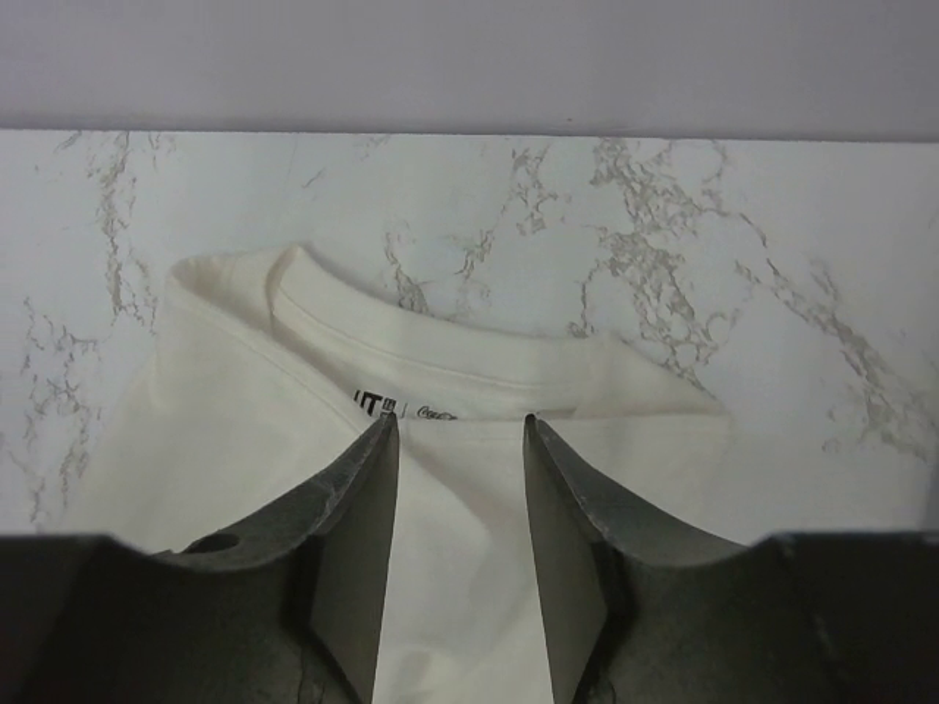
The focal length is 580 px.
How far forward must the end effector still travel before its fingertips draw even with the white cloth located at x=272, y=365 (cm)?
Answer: 8.0
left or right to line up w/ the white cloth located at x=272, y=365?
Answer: left
